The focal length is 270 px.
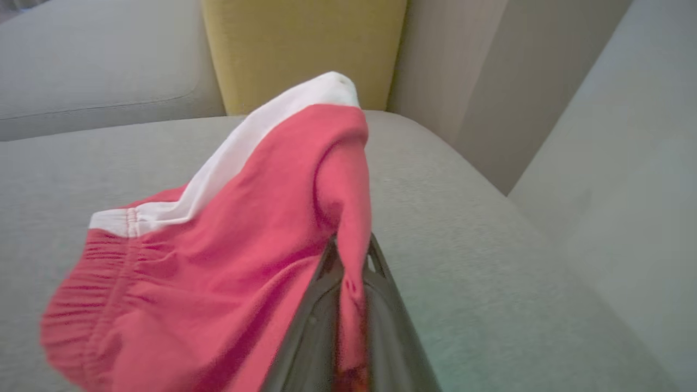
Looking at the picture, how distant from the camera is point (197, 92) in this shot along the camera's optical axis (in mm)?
469

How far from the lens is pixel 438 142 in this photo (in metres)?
0.356

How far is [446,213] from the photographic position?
0.248m

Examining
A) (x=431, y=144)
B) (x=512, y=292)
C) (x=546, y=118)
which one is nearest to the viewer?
(x=512, y=292)

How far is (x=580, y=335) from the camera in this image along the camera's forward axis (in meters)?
0.178

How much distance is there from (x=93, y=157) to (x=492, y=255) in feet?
1.221

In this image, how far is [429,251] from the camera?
0.695 feet

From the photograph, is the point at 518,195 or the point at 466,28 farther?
the point at 518,195

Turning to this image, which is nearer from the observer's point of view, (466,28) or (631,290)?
(466,28)

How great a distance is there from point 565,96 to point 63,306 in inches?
25.66

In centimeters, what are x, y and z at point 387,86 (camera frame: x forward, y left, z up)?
(49.0, -7.1, 24.1)

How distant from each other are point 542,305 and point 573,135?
419mm

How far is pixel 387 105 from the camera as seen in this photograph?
0.553 metres

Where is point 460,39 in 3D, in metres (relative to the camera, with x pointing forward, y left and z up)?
(0.372, -0.157, 0.252)

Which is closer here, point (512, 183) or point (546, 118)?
point (546, 118)

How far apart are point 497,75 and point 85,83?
2.065 feet

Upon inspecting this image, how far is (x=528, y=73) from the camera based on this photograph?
372 mm

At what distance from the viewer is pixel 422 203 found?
25.2 centimetres

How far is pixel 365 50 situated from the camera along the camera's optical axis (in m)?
0.427

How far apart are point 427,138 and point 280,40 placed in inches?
9.96

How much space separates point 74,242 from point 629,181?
658 millimetres

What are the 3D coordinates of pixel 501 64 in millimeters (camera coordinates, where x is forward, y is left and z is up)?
(350, -203, 204)

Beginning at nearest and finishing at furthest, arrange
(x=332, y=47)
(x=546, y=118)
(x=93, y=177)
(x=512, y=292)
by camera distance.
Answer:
(x=512, y=292), (x=93, y=177), (x=332, y=47), (x=546, y=118)
